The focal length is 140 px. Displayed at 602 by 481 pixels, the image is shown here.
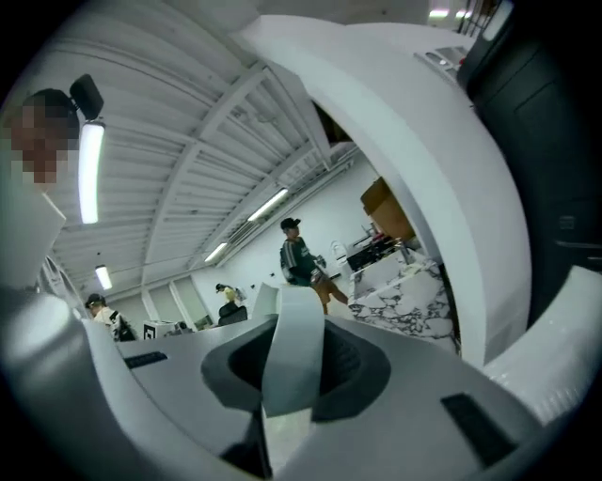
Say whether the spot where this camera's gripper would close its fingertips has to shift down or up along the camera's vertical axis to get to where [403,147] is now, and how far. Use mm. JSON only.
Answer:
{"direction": "up", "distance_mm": 319}

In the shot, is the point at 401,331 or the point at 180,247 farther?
the point at 180,247

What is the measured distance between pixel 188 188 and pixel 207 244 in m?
2.292

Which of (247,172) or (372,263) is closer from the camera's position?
(372,263)

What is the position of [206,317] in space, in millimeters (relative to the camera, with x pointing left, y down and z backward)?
(3304, 2572, -4155)

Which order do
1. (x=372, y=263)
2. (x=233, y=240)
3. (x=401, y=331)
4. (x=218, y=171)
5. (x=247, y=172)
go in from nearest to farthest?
1. (x=401, y=331)
2. (x=372, y=263)
3. (x=218, y=171)
4. (x=247, y=172)
5. (x=233, y=240)

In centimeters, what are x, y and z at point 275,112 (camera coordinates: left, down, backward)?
(34.1, -178.5, -149.8)

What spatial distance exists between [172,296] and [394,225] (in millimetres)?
5845

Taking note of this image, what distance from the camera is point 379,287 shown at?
0.950 meters

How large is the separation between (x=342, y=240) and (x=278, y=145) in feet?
9.519

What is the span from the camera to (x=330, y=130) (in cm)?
215.8

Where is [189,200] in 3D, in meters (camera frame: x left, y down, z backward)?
(1.952, -0.770, -2.079)

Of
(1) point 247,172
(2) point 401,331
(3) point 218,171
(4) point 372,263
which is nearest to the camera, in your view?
(2) point 401,331

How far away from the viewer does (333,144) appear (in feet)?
8.149

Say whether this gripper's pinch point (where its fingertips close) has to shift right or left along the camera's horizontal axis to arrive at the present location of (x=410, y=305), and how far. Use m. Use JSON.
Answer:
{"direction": "right", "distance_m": 0.524}

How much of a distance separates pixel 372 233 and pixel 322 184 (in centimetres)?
246.7

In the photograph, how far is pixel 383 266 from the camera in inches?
37.25

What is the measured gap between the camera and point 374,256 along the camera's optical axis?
53.28 inches

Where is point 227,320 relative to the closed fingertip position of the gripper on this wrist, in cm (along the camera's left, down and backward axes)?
(105.4, 106.1, -167.9)

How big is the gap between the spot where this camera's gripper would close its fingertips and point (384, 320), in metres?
0.720

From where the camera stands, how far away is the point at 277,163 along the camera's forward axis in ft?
8.552

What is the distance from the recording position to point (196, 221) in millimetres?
2722

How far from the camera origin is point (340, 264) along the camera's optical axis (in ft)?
12.062

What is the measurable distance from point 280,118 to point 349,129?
3.833ft

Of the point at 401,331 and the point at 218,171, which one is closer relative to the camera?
the point at 401,331

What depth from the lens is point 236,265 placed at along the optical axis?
5.319 m

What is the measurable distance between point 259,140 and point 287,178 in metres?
1.490
